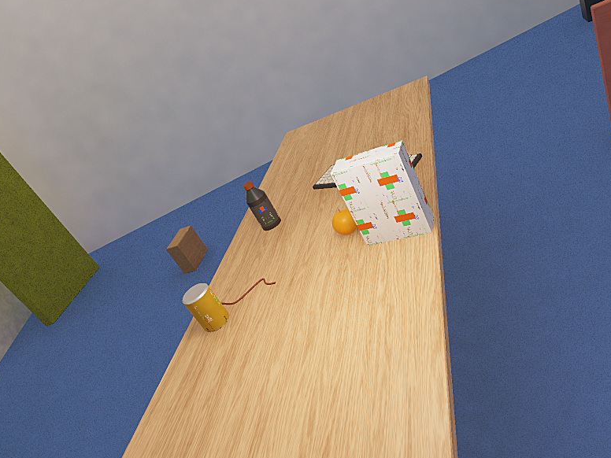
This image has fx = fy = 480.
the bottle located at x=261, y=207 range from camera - 1.5 m
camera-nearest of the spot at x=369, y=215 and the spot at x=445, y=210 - the spot at x=369, y=215
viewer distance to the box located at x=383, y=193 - 1.1 m
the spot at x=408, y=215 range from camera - 1.1 m
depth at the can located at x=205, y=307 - 1.2 m
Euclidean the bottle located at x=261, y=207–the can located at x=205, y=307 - 0.4 m
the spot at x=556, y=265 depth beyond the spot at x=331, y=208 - 0.3 m
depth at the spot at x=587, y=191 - 2.0 m
